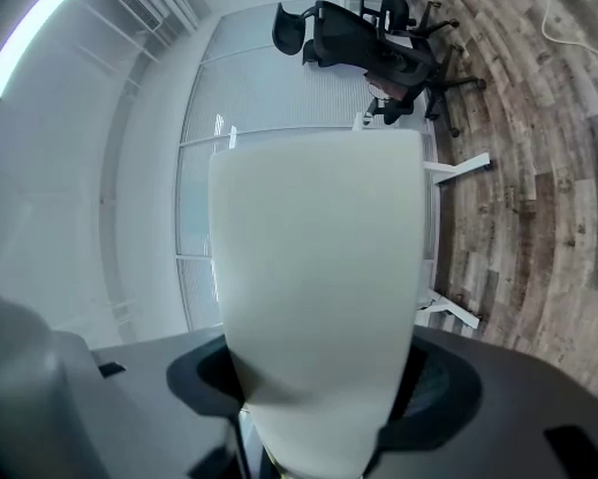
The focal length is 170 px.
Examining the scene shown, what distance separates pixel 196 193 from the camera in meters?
1.369

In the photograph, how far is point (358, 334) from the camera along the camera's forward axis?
6.1cm

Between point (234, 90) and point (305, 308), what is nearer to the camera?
point (305, 308)

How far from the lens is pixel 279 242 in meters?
0.063

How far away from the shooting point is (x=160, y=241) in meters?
1.429

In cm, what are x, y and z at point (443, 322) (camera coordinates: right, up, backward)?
(103.4, -62.1, -94.6)

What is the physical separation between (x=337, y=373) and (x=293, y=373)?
20 mm

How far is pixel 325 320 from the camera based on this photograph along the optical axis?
0.063 meters

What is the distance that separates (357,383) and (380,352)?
0.021 m

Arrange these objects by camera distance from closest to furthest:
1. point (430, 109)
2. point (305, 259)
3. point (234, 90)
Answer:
point (305, 259), point (430, 109), point (234, 90)

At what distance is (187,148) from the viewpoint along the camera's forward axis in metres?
1.351

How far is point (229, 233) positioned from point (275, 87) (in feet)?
5.673

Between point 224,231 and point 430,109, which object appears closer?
point 224,231

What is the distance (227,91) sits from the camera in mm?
1263

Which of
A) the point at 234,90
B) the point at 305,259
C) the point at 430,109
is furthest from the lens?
the point at 234,90

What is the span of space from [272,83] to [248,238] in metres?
1.771

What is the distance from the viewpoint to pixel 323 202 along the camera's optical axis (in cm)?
5.8

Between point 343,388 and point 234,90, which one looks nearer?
point 343,388

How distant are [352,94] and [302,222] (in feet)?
5.365

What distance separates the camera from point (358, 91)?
3.637 ft

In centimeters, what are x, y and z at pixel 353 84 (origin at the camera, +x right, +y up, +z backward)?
(41.2, 128.9, -110.9)

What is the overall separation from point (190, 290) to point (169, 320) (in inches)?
18.45

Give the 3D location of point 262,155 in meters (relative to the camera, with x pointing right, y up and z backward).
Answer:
(-0.014, 0.031, -0.060)
